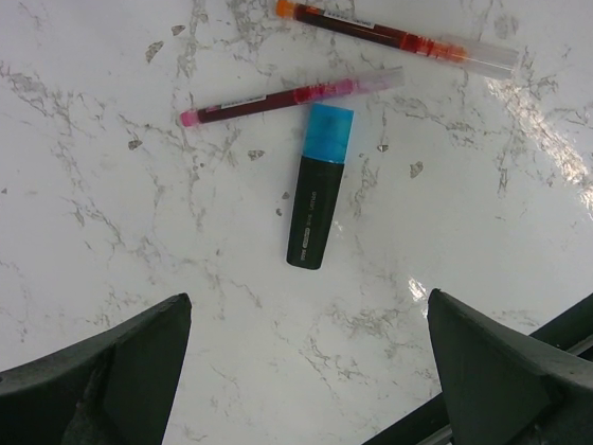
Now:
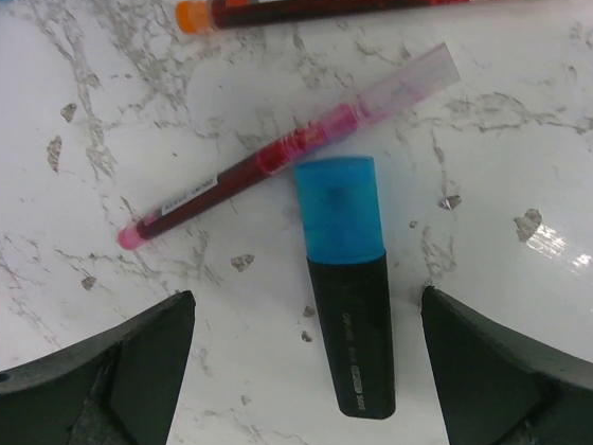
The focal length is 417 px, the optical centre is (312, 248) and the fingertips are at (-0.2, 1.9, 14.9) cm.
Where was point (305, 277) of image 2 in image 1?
[292, 172]
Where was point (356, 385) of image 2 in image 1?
[304, 241]
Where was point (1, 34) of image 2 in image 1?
out of view
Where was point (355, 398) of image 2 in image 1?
[300, 251]
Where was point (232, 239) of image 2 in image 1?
[254, 139]
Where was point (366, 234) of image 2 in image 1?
[338, 148]
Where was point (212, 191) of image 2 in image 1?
[260, 102]
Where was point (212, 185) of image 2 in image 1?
[261, 99]
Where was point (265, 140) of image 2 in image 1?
[297, 85]
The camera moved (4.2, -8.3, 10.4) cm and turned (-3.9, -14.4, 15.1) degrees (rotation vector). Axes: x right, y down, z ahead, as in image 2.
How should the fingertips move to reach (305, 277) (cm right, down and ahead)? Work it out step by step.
In image 1: (292, 172)
Lens distortion: small
Corrected for the turn = (292, 172) rotated by (3.9, 14.4, -15.1) degrees = (374, 135)
Shift in y = 135 - 277 = -142 px
Pixels from centre = 135 - 248 = -113 px
Depth = (focal length · move down - pixels from centre · move ahead) / shift = (417 · (-8.3) - (-113) · 10.4) / (-142) = (-3461.1 - (-1175.2)) / (-142) = -2285.9 / (-142) = 16.1 cm
Right of the camera = (x - centre x) · depth / focal length = (305 - 312) · 16.1 / 417 = -0.3 cm
Down from the camera = (y - centre y) · depth / focal length = (277 - 248) · 16.1 / 417 = 1.1 cm
From the fingertips = (right, down, depth) - fingertips = (-0.3, 1.1, 16.1) - (-0.2, 1.9, 14.9) = (-0.1, -0.8, 1.2) cm
Would the fingertips close on that exact spot? maybe
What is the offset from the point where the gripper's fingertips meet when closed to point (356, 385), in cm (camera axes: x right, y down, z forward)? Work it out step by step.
In image 1: (304, 241)
Lens distortion: small
Corrected for the turn = (304, 241) rotated by (3.9, 14.4, -15.1) degrees = (404, 200)
Shift in y = 200 - 385 = -185 px
Pixels from centre = 200 - 248 = -48 px
Depth = (focal length · move down - pixels from centre · move ahead) / shift = (417 · (-8.3) - (-48) · 10.4) / (-185) = (-3461.1 - (-499.2)) / (-185) = -2961.9 / (-185) = 16.0 cm
Right of the camera = (x - centre x) · depth / focal length = (356 - 312) · 16.0 / 417 = 1.7 cm
Down from the camera = (y - centre y) · depth / focal length = (385 - 248) · 16.0 / 417 = 5.3 cm
From the fingertips = (right, down, depth) - fingertips = (1.7, 5.3, 16.0) - (-0.2, 1.9, 14.9) = (1.9, 3.4, 1.1) cm
Would the fingertips close on that exact spot? no
